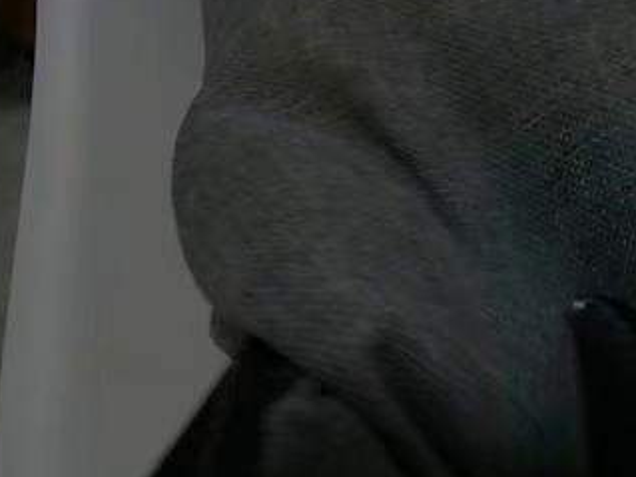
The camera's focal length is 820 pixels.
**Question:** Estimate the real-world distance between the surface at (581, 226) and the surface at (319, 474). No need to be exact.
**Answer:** About 4 centimeters apart.

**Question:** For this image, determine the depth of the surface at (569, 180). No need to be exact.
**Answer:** It's roughly 9 centimeters from the lens.

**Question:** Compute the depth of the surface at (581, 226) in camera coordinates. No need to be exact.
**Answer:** About 9 centimeters.

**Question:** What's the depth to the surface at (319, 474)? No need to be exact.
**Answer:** Roughly 7 centimeters.

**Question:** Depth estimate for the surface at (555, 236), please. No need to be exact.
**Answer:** Somewhere near 9 centimeters.

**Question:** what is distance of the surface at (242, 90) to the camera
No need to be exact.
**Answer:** Estimated at 11 centimeters.

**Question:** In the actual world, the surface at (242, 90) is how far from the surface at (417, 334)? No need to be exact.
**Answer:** roughly 5 centimeters

